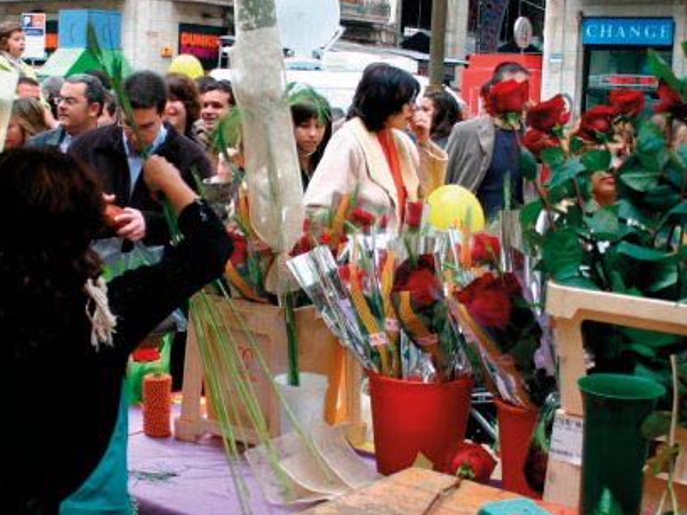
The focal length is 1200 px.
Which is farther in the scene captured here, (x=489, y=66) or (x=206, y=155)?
(x=489, y=66)

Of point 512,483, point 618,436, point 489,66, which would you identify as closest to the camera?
point 618,436

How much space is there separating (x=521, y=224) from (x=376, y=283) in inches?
16.8

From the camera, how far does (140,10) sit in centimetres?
2646

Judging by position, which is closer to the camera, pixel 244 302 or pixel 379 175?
pixel 244 302

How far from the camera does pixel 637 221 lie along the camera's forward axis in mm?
2340

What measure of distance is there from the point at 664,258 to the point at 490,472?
0.66m

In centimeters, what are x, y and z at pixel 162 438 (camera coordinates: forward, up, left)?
(321, -49, 49)

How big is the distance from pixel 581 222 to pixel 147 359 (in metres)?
1.67

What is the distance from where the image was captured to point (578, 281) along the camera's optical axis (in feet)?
7.63

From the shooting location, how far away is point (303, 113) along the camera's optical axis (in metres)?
4.65

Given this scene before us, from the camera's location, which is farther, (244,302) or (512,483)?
(244,302)

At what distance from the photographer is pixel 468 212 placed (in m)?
3.11

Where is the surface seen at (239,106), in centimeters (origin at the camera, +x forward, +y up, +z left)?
(286, 36, 25)

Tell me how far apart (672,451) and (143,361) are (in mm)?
1910

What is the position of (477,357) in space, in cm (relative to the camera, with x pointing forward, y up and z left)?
(259, -21, -29)

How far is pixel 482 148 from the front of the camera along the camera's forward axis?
5396 mm

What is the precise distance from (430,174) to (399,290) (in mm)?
2621

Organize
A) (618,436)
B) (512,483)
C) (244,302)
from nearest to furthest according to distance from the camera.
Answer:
(618,436)
(512,483)
(244,302)

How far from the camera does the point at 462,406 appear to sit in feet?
9.02

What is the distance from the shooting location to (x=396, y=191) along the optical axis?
4213 mm

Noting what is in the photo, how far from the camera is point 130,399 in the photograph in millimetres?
3479

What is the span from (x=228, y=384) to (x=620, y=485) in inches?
51.9
